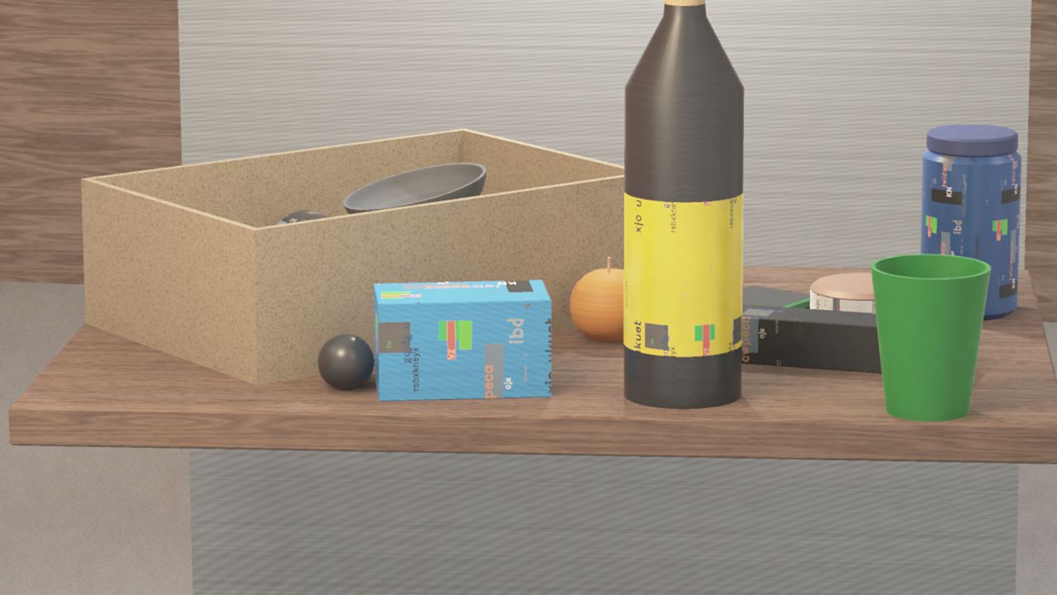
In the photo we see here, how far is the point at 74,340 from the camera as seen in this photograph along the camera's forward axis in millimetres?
2903

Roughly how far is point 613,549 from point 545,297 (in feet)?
2.776

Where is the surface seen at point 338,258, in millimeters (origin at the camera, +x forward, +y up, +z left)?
(2782, 30, 145)

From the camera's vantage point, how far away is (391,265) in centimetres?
281.3

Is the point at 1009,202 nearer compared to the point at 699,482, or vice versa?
the point at 1009,202

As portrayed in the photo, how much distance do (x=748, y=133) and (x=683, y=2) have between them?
0.780 m

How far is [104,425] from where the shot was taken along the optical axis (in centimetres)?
269.4

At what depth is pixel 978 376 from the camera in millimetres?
2778

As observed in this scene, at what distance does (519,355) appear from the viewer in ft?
8.889

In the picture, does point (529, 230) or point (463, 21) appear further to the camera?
point (463, 21)

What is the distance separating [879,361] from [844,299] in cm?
12.7

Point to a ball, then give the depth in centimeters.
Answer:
(345, 362), 271.8 centimeters

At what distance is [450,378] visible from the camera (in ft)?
8.886

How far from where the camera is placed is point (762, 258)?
3.443m

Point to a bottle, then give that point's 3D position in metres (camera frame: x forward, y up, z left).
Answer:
(683, 217), at (2.651, 0.058, -0.113)

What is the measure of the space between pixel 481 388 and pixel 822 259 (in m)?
0.798

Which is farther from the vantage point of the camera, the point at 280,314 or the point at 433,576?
the point at 433,576

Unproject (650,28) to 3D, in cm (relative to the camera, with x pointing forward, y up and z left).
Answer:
(340.4, 25.1, -11.4)

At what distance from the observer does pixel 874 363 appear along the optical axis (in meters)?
2.787
